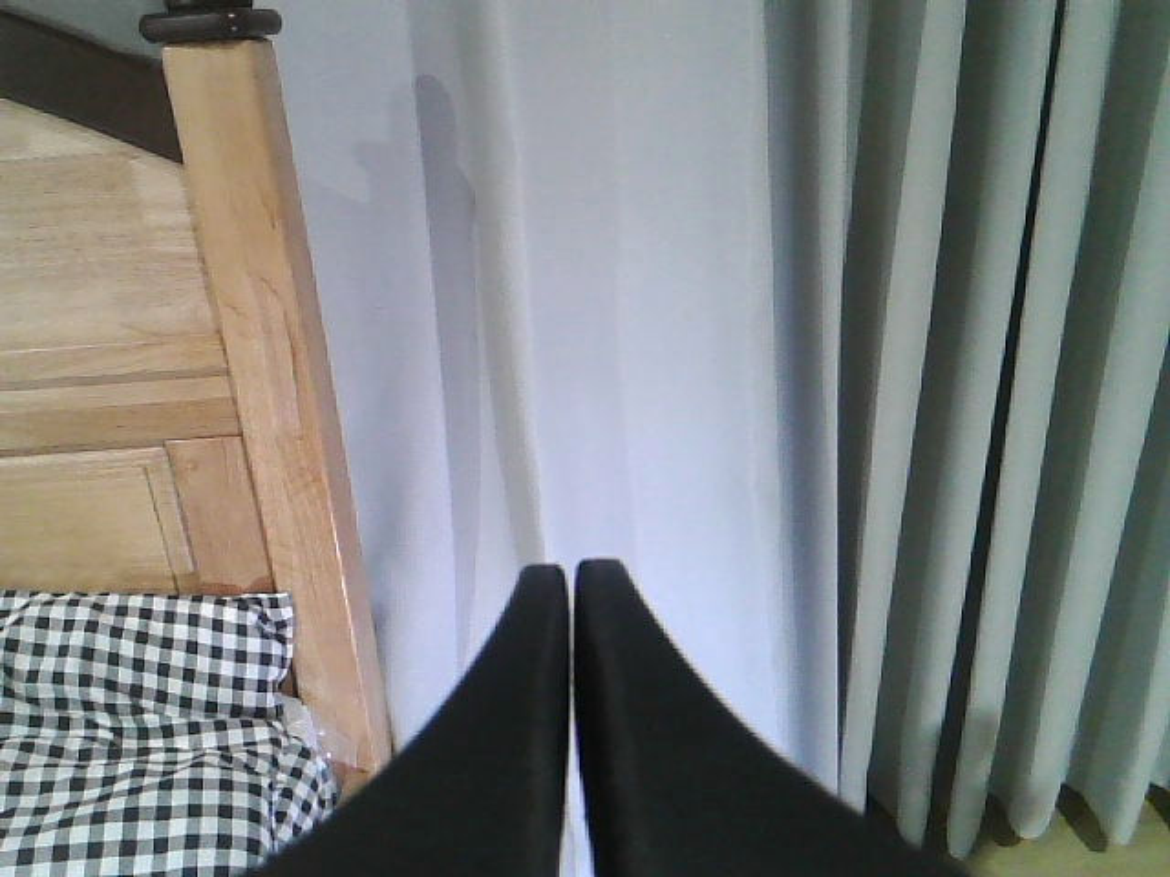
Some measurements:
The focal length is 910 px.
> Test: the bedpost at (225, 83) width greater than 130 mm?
Nope.
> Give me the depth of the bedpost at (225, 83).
0.607 m.
